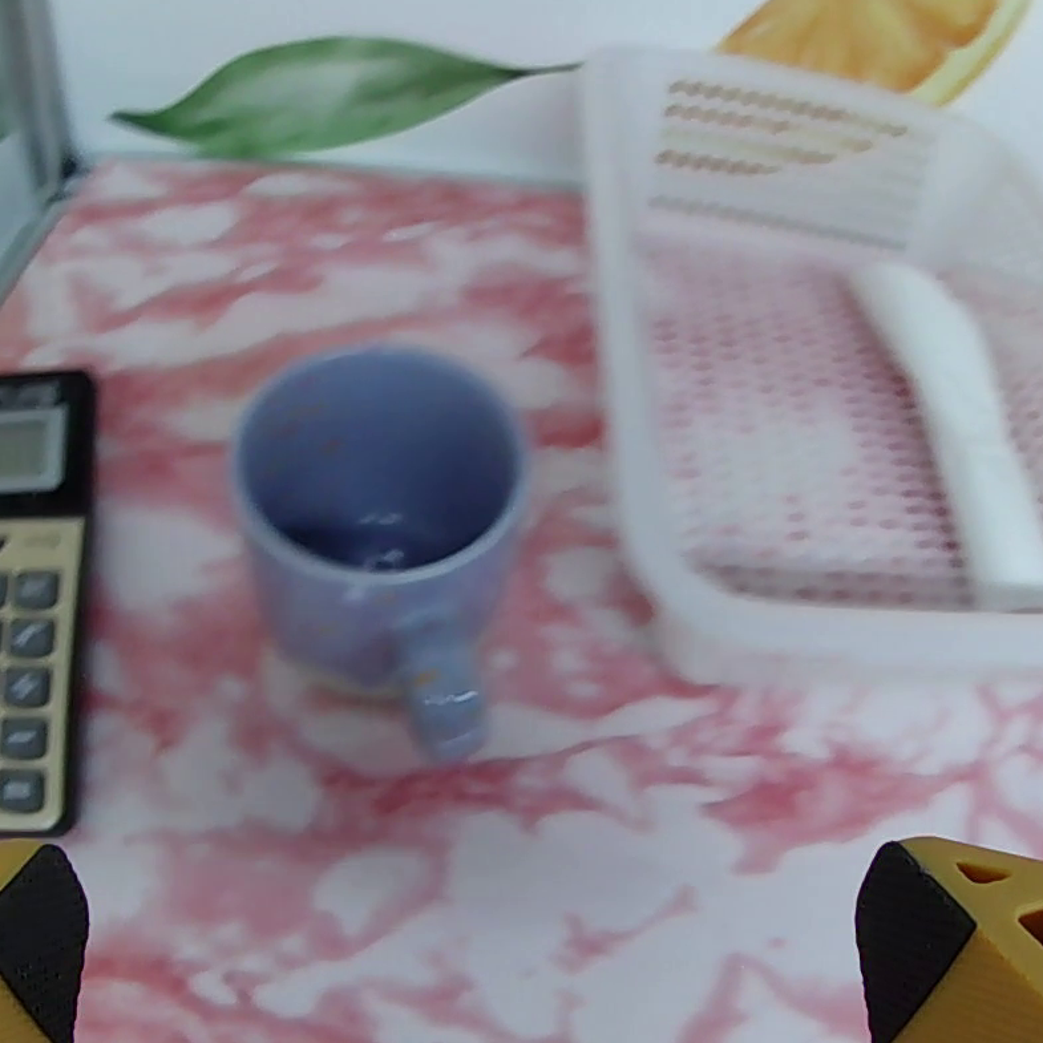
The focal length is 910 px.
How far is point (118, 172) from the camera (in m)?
0.513
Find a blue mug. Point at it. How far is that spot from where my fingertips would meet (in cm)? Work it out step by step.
Where the fingertips would meet: pixel (418, 878), depth ≈ 9.2 cm
Blue mug: pixel (379, 468), depth ≈ 32.1 cm
Ahead = object depth - fingertip depth = 32.1 - 9.2 = 22.9 cm
Right of the fingertips ≈ -2.5 cm
Down from the fingertips ≈ -4.5 cm
Straight-line distance = sqrt(ahead^2 + right^2 + down^2) = sqrt(22.9^2 + (-2.5)^2 + (-4.5)^2) = 23.5 cm
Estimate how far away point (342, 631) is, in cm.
25.5
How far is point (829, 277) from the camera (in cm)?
47.8
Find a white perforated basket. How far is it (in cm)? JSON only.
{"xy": [781, 496], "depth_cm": 37.4}
